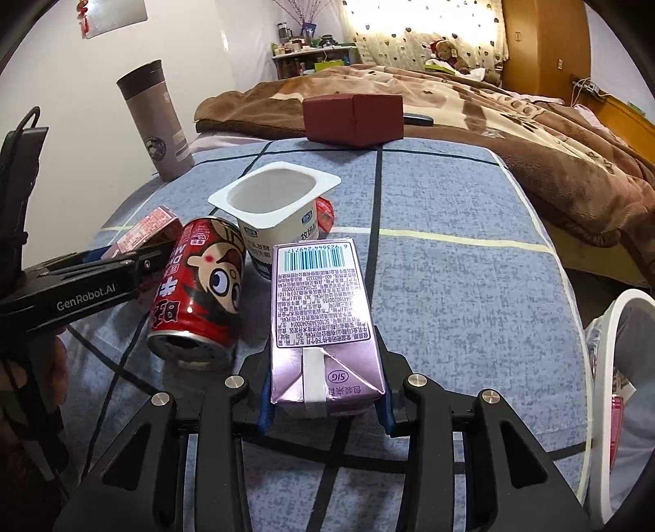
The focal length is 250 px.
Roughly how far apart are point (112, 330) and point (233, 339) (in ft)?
0.441

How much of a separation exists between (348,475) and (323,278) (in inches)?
3.61

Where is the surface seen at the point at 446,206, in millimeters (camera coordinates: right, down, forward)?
(107, -56, 193)

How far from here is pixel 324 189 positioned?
13.0cm

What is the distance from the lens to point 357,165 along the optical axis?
0.255m

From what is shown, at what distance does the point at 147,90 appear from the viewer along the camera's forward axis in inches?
8.41

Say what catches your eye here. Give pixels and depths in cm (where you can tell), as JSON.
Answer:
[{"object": "purple drink carton", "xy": [321, 323], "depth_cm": 8.6}, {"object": "blue table cloth", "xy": [471, 287], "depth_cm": 14.0}, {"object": "white-rimmed bin", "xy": [614, 368]}, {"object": "white yogurt cup", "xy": [278, 209]}]

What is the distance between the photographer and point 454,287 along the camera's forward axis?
0.143 m

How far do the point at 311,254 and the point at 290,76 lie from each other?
246.7 cm

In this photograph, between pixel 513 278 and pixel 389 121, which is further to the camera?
pixel 389 121

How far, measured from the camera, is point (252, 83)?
1486 mm

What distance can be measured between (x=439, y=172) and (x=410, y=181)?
4.1cm

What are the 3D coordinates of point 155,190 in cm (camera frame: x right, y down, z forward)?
(-25.7, -12.7, 31.7)

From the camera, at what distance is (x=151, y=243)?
0.473ft

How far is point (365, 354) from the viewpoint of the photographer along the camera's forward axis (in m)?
0.078

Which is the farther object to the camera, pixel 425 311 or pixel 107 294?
pixel 425 311

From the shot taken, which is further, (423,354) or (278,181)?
(278,181)

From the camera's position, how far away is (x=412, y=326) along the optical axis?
13.2 centimetres
